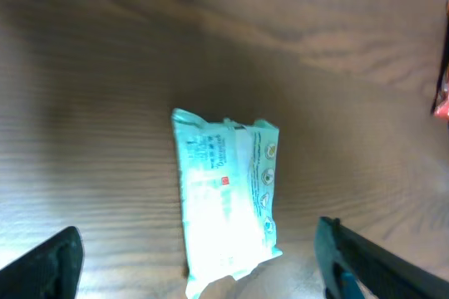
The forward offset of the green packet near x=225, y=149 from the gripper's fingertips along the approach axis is 90 mm.
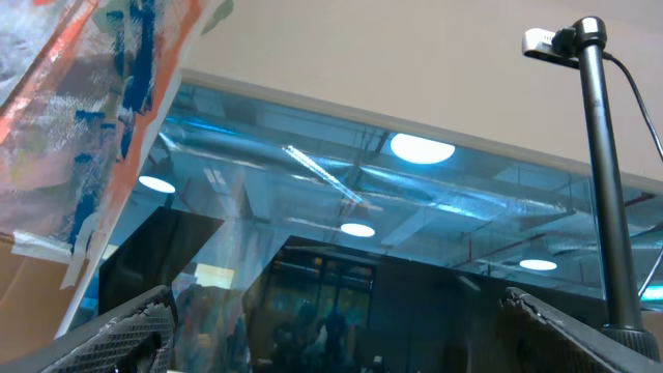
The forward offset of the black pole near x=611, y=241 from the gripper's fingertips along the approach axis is 159 mm.
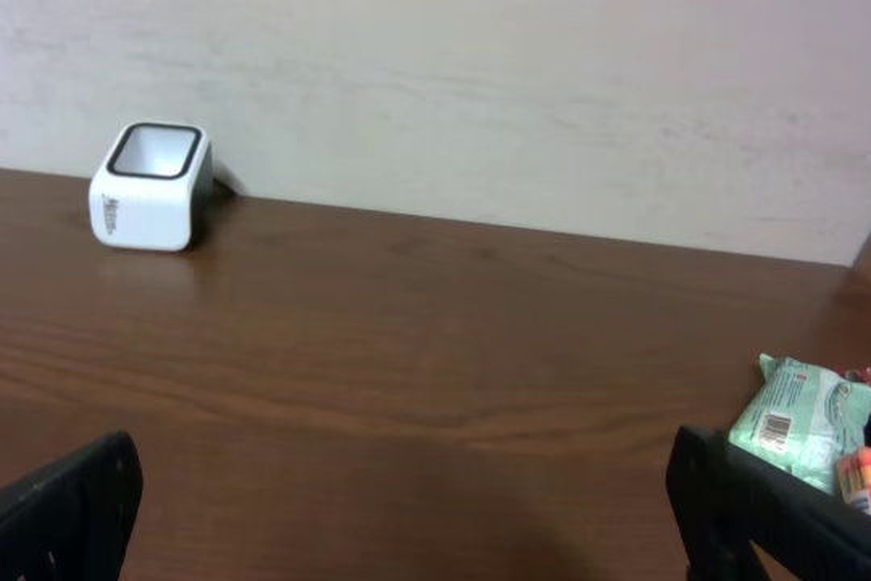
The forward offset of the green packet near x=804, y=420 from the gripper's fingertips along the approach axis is 199 mm.
